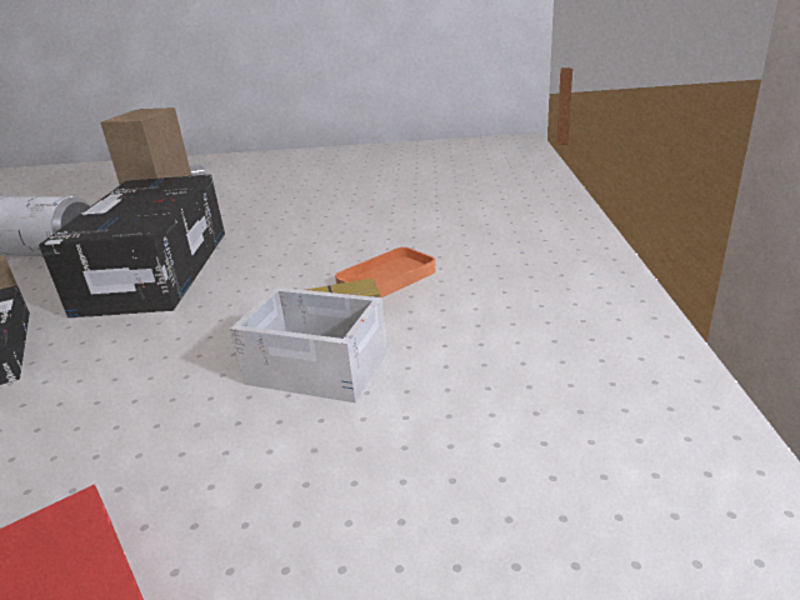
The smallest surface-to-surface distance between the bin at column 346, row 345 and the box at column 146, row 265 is 10.1 cm.
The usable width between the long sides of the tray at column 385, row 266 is 3.8 cm.
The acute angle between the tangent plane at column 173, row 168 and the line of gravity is 0°.
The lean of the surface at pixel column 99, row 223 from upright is 90°.
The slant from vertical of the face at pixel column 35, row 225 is 25°.
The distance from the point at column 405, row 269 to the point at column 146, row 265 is 18.4 cm.
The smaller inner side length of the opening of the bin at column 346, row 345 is 4.1 cm.
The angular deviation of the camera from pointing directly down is 62°.
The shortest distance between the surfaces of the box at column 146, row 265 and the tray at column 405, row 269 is 11.5 cm.
